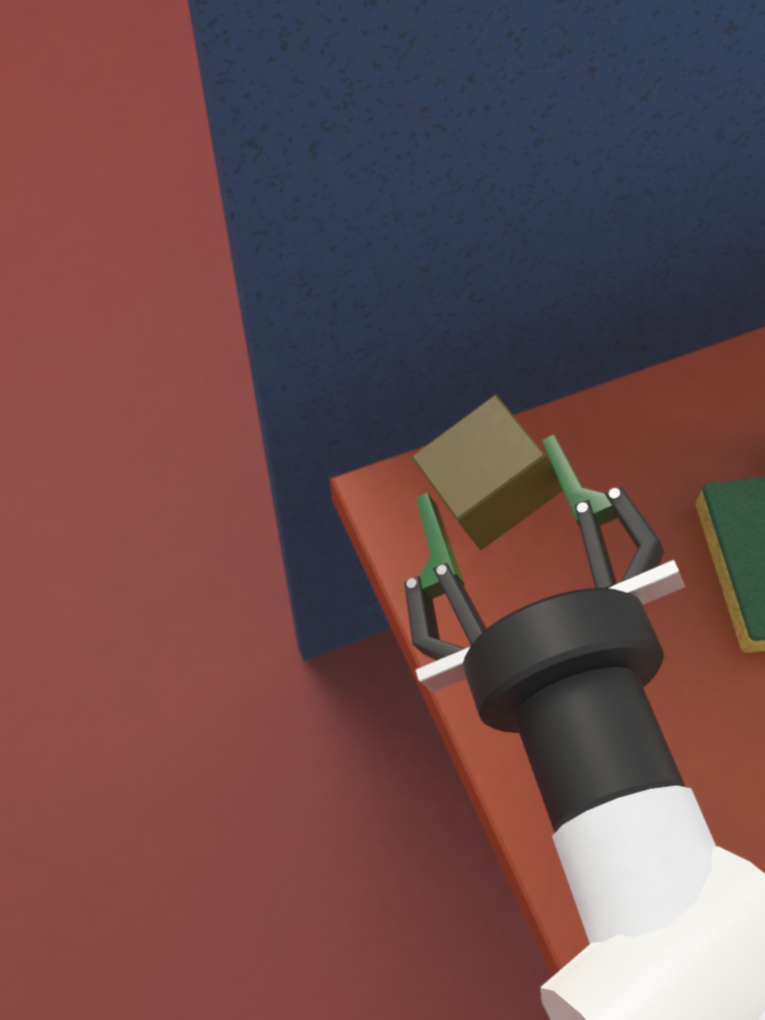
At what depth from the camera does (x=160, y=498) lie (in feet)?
4.718

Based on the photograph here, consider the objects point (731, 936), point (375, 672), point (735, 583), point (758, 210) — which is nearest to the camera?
point (731, 936)

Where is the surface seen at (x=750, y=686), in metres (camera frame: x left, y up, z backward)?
(-0.222, -0.107, -0.665)

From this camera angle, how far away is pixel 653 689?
664 mm

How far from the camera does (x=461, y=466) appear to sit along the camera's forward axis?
0.503m

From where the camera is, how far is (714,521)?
2.285 ft

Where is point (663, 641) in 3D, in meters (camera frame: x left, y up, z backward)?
(-0.173, -0.081, -0.680)

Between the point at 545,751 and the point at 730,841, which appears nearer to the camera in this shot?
the point at 545,751

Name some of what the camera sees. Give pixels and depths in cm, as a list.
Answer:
- block (488, 472): 49.6 cm

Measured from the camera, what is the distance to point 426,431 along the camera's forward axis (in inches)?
39.56

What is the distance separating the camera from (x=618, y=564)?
2.321 feet

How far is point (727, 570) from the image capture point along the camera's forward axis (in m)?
0.683

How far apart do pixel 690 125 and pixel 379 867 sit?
0.810 metres

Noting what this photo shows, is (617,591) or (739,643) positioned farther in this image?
(739,643)

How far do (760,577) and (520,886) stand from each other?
0.778 feet

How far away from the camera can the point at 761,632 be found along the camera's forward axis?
0.657m

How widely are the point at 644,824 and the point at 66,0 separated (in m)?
1.983

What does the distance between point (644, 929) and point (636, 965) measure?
0.015 m
